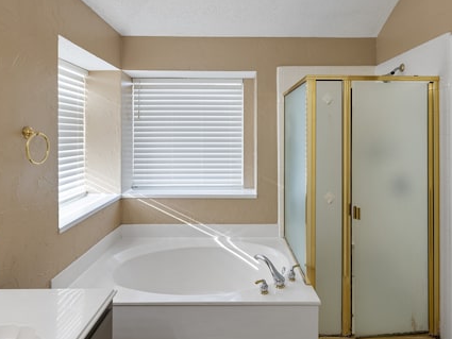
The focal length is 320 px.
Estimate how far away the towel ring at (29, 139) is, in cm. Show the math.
Opposite edges: (30, 126), (37, 165)
True size ≈ 18.9 cm
Apparent size = √((37 - 30)² + (165 - 126)²) = 40 px
Distance from the camera = focal length × true size / apparent size = 320 × 18.9 / 40 = 151.2 cm
